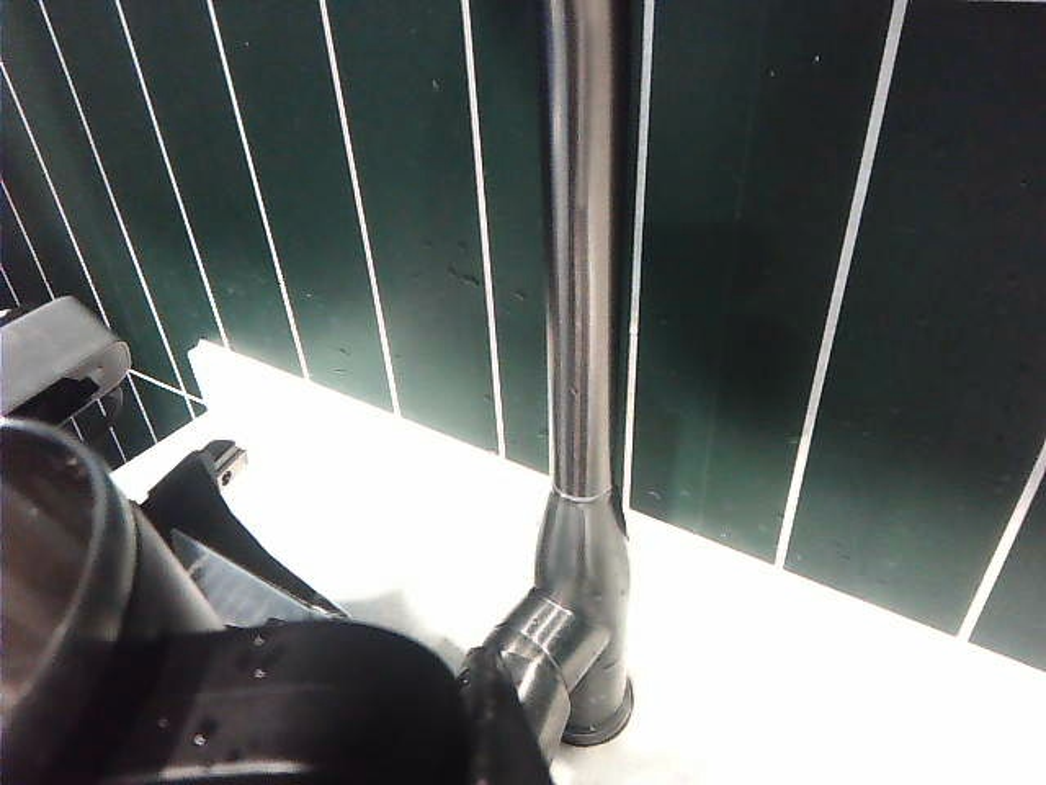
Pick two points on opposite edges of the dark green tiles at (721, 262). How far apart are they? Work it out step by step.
True size ≈ 7.1 cm
Edge pixels: (645, 249), (832, 281)
Apparent size = √((832 − 645)² + (281 − 249)²) = 190 px
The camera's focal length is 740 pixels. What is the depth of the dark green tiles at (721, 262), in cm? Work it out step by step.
Depth = focal length × true size / apparent size = 740 × 7.1 / 190 = 27.7 cm
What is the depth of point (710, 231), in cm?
27.9
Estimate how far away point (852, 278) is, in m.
0.259
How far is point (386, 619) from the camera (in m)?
0.403
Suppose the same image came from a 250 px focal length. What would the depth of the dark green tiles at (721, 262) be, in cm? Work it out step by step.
Depth = focal length × true size / apparent size = 250 × 7.1 / 190 = 9.3 cm
